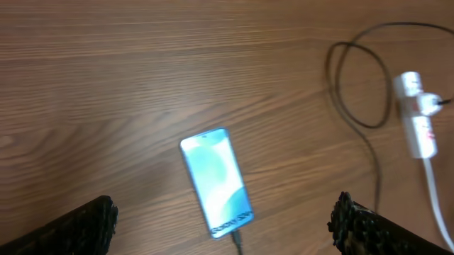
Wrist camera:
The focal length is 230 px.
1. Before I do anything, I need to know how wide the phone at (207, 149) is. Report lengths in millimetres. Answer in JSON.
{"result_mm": 73}
